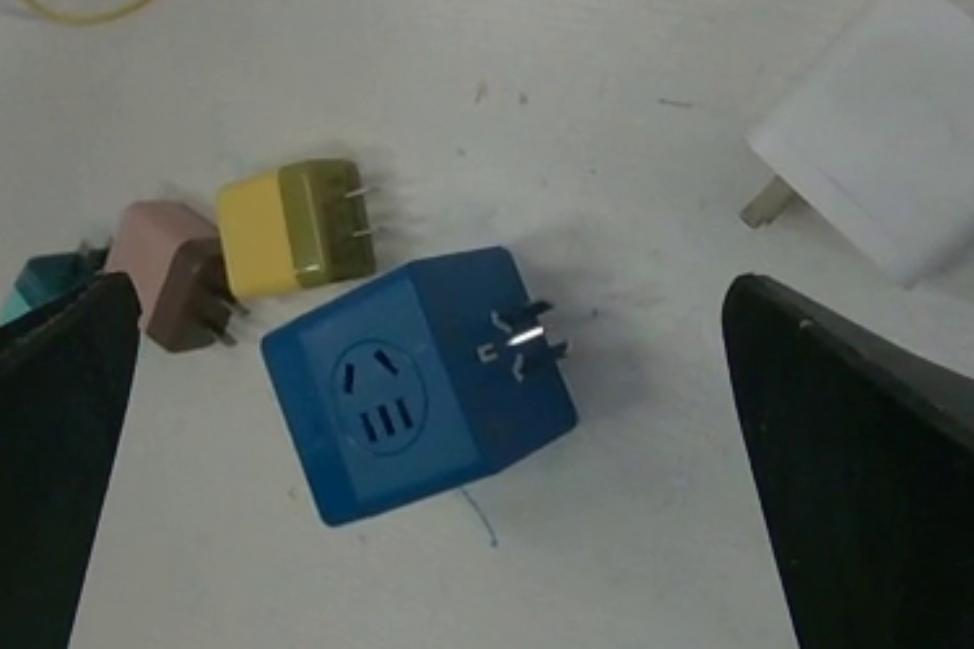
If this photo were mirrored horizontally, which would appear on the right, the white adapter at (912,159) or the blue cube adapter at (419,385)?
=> the blue cube adapter
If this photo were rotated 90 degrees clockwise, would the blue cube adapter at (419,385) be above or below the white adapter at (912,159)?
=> above
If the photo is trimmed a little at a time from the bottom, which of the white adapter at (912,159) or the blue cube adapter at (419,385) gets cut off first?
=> the blue cube adapter
